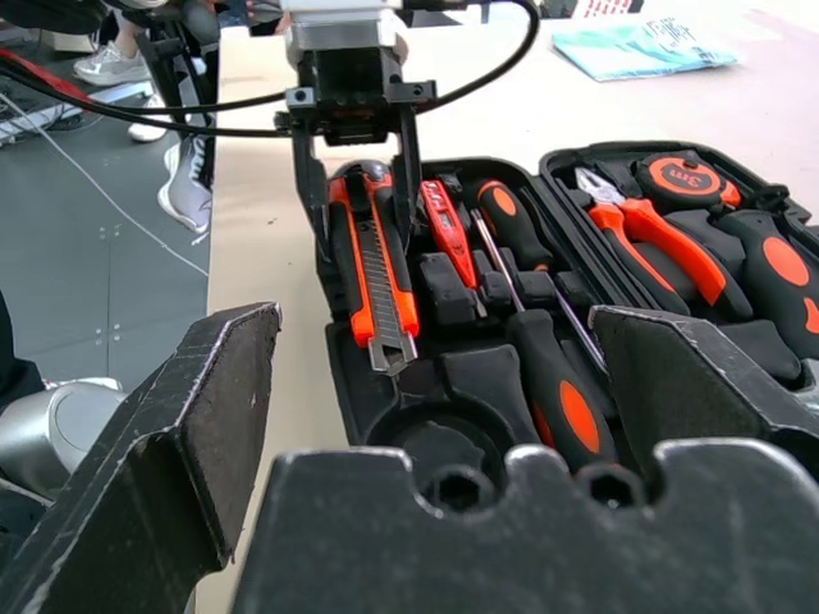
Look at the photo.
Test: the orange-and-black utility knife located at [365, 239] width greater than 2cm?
yes
